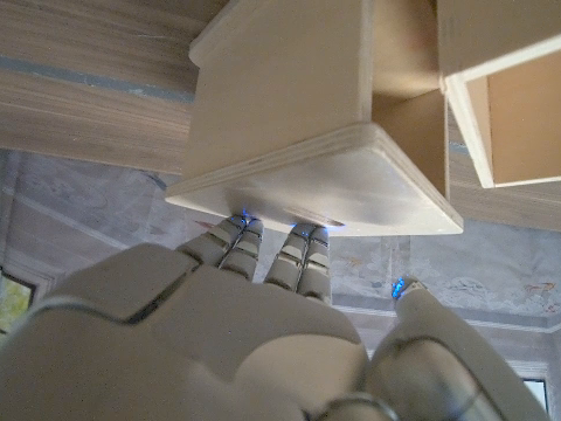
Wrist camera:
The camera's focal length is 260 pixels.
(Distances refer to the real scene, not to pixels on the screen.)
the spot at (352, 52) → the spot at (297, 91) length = 2.0 cm
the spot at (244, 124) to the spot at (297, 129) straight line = 3.0 cm
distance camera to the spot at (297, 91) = 8.4 cm
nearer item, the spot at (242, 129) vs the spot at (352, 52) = the spot at (352, 52)
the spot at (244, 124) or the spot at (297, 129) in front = the spot at (297, 129)
